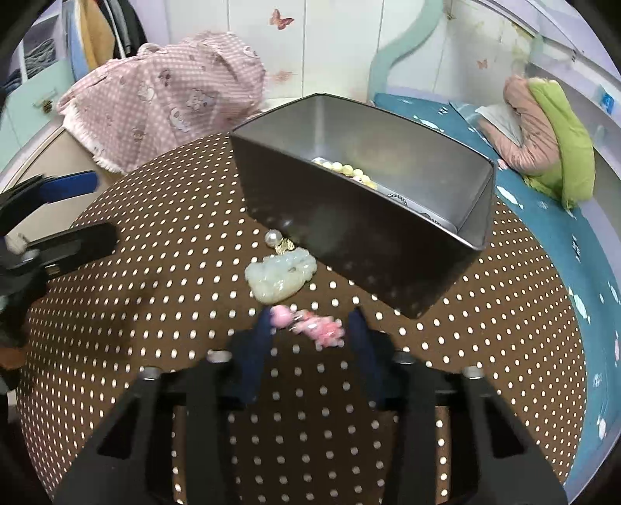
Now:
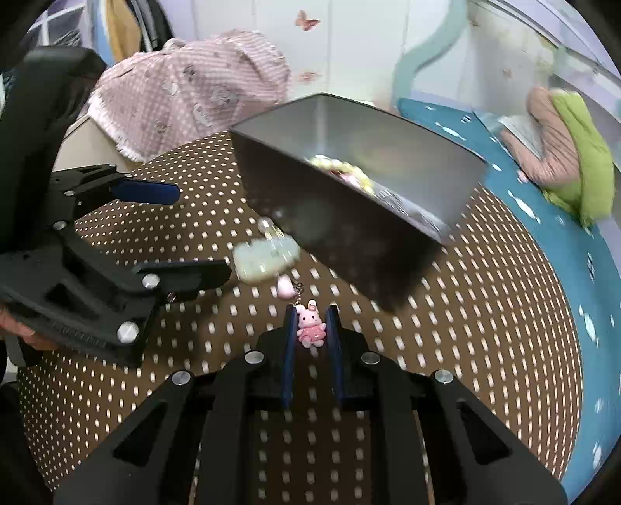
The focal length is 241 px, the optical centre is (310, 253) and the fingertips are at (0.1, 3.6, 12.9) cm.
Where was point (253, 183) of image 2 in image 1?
[256, 191]
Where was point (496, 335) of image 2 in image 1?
[506, 324]
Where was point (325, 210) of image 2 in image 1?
[340, 216]
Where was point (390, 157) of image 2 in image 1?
[389, 157]
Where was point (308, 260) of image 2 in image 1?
[324, 272]
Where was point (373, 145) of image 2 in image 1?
[372, 145]
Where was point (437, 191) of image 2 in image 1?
[443, 191]
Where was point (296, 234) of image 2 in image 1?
[308, 244]
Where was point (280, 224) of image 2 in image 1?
[289, 235]
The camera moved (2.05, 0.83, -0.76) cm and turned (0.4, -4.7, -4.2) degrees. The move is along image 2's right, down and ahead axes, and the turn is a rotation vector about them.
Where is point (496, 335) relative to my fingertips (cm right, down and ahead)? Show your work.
Same point in image 1: (506, 324)
Lens distortion: too large to triangulate
Depth ≈ 11.5 cm
Right of the camera ≈ 12.2 cm
Down from the camera ≈ 5.4 cm
From the fingertips = (right, down, depth) - fingertips = (12.2, 5.4, 11.5) - (0.1, 3.6, 12.9) = (12.1, 1.8, -1.4) cm
If I closed now, would that point be between the fingertips? no
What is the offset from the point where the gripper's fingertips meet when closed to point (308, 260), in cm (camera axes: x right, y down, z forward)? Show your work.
Same point in image 1: (324, 272)
Lens distortion: small
Corrected for the turn = (324, 272) rotated by (-0.4, 4.7, 4.2) degrees = (342, 276)
Disparity in x = 342 - 308 = 34 px
Pixels from centre = 342 - 310 = 32 px
Depth = (focal length × move right - pixels from centre × move ahead) / disparity = (241 × 2.05 - 32 × (-0.76)) / 34 = (494.05 - (-24.32)) / 34 = 518.37 / 34 = 15.2 cm
Right of the camera = (x - centre x) × depth / focal length = (308 - 310) × 15.2 / 241 = -0.1 cm
Down from the camera = (y - centre y) × depth / focal length = (260 - 253) × 15.2 / 241 = 0.4 cm
From the fingertips = (right, down, depth) - fingertips = (-0.1, 0.4, 15.2) - (0.1, 3.6, 12.9) = (-0.2, -3.2, 2.3) cm
If I closed now, would that point be between the fingertips? no
